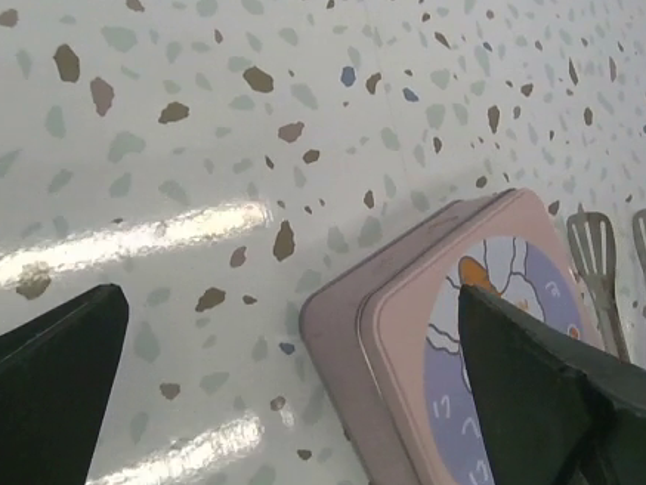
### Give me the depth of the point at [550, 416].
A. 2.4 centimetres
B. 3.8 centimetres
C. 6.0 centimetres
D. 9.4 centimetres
D

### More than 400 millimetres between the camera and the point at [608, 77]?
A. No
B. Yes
B

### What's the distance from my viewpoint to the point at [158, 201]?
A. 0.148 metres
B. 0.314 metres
B

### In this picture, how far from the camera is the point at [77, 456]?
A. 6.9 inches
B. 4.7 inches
B

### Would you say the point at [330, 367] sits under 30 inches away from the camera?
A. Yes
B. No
A

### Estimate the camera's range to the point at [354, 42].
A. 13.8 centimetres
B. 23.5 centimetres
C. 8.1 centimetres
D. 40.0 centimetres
D

